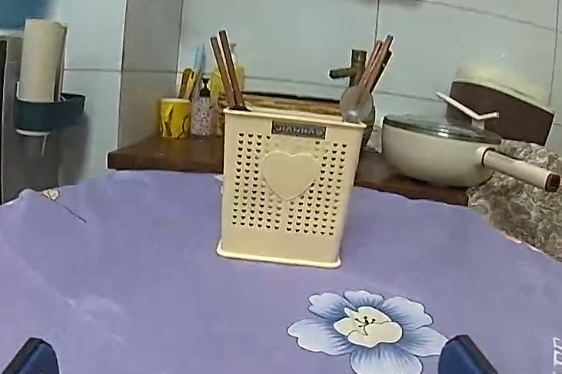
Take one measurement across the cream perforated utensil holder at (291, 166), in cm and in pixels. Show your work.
Physical size ~ 12.8 cm
Edge pixels: (224, 180), (349, 193)
Apparent size = sqrt((349 - 224)**2 + (193 - 180)**2) = 126 px
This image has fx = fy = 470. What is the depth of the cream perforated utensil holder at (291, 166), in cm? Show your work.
Depth = focal length * physical size / apparent size = 470 * 12.8 / 126 = 47.7 cm
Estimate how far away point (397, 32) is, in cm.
129.0
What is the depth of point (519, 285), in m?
0.45
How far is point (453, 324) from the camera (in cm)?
37.9
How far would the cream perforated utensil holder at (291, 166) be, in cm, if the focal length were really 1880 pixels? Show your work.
Depth = focal length * physical size / apparent size = 1880 * 12.8 / 126 = 191.0 cm
